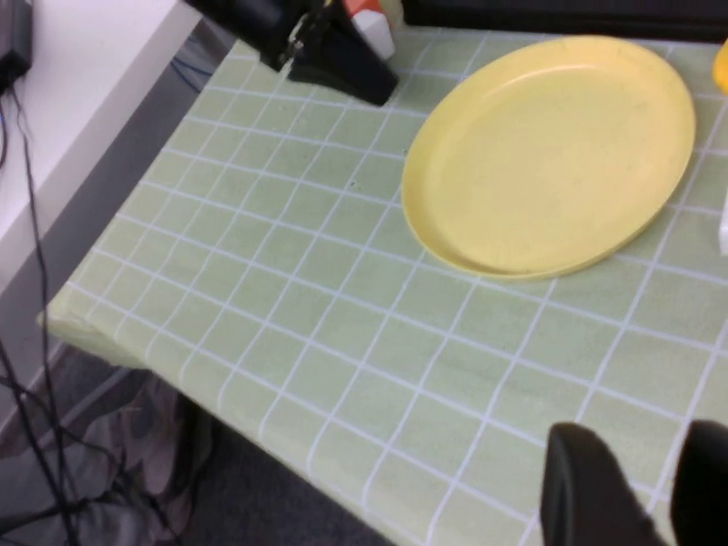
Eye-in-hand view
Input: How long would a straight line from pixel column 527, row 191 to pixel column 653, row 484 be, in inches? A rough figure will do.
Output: 8 inches
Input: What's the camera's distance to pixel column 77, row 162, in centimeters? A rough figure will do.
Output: 72 centimeters
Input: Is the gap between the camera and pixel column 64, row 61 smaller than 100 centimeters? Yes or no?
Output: yes
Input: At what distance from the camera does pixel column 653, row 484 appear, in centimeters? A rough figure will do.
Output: 34 centimeters
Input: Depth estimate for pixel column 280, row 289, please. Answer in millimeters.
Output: 519 millimeters
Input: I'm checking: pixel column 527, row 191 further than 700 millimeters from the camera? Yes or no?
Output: no
